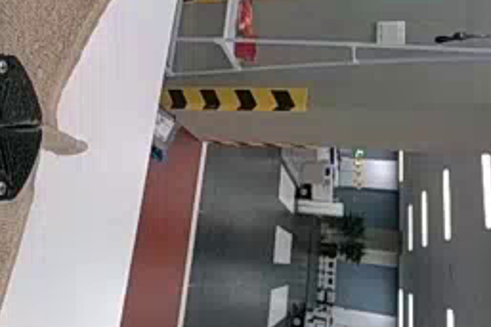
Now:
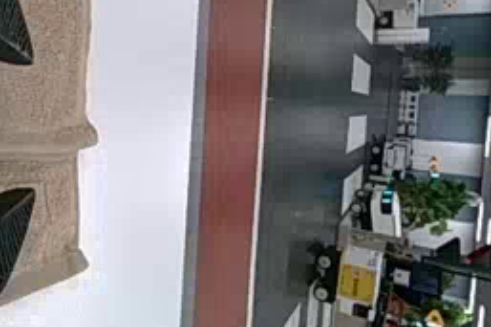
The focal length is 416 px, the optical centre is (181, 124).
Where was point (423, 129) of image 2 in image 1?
[341, 296]
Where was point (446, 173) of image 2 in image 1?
out of view
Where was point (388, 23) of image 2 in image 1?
[307, 195]
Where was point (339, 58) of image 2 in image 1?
[262, 231]
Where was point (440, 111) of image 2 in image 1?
[356, 280]
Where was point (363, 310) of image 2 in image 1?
out of view
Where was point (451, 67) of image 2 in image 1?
[363, 237]
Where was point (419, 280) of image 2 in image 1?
out of view
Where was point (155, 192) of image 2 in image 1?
out of view
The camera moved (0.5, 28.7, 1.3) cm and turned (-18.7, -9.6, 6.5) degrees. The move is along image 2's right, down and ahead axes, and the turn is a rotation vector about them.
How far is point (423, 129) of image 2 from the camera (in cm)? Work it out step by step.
Match in image 1: (341, 296)
Lens distortion: small
With the camera's turn undone = (341, 296) rotated by (18.7, 9.6, -6.5) degrees = (424, 136)
Shift in y = 136 − 129 = 7 px, too small to triangulate
Depth by eye ≈ 1285.0 cm
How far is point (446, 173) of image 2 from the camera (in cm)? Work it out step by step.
Match in image 1: out of view, so can't triangulate
Depth by eye ≈ 1244.2 cm
